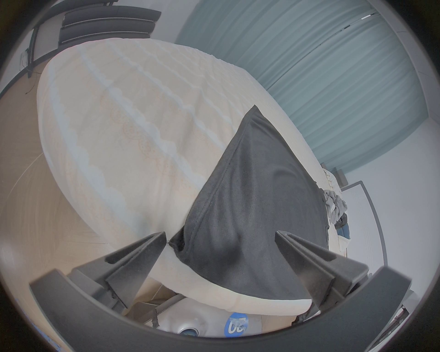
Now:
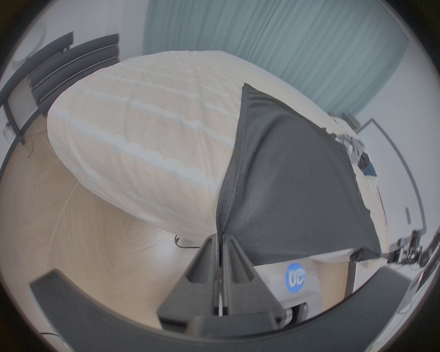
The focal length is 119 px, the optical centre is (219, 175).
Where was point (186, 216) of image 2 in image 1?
hidden
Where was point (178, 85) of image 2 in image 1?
[177, 87]
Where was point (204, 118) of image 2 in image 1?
[184, 142]
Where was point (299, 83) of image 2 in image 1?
[304, 128]
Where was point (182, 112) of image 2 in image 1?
[160, 124]
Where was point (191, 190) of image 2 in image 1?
[128, 239]
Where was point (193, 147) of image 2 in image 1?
[149, 180]
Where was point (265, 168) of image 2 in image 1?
[233, 233]
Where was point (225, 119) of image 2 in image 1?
[211, 151]
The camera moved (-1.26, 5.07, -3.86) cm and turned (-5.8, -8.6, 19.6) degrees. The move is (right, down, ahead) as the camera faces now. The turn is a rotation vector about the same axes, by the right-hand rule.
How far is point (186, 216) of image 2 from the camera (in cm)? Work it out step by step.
Same point in image 1: hidden, so can't triangulate
Depth by eye ~ 15.4 cm
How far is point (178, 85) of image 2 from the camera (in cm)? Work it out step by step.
Same point in image 1: (177, 87)
Lens distortion: too large to triangulate
Depth by eye ~ 21.6 cm
